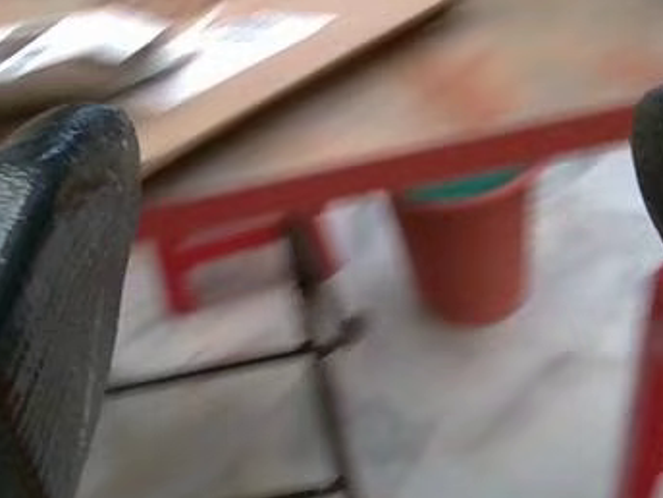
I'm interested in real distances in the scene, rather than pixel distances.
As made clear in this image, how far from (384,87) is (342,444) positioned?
0.61 meters

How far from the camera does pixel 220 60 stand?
313 mm

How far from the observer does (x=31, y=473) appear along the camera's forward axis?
67 millimetres

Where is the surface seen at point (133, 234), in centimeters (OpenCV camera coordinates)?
(-2.5, -0.2, 9.7)

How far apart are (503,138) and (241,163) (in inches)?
3.60

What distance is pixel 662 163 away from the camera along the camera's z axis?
92 mm

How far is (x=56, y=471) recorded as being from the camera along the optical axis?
71 millimetres

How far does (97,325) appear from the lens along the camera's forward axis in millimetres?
79

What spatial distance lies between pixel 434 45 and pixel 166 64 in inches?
4.47

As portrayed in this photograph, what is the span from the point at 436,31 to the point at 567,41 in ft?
0.20

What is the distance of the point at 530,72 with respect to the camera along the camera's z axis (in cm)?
28.7

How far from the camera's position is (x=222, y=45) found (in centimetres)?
33.1

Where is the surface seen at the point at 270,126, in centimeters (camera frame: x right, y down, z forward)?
(-2.3, -4.6, 28.9)

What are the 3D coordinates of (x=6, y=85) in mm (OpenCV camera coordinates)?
(-134, -67, 312)

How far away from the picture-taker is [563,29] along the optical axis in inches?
12.28

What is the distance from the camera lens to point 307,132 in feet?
0.92
